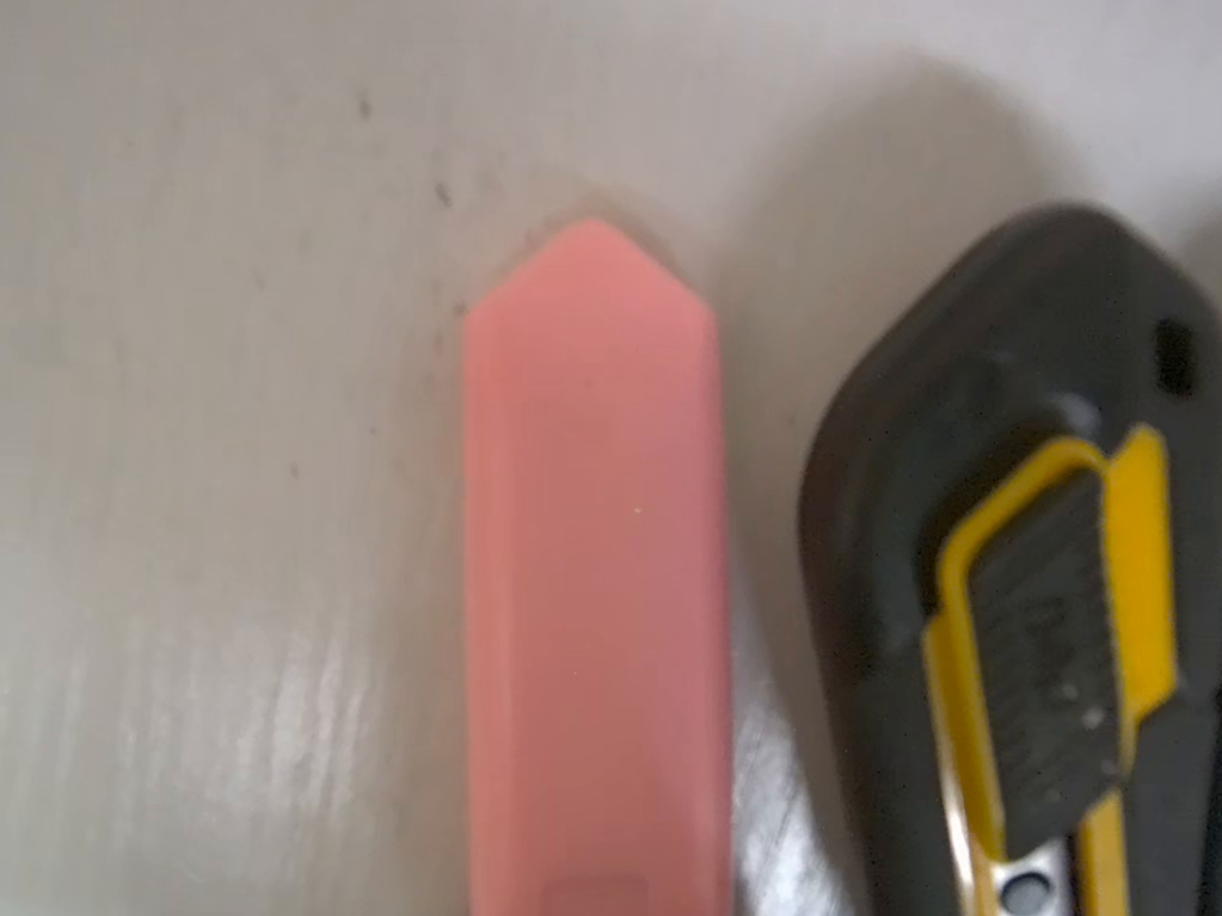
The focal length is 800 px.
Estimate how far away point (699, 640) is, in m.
0.076
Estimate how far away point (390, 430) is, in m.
0.078
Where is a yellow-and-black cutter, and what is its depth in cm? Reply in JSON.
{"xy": [1023, 452], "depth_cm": 6.3}
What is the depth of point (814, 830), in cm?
9.2
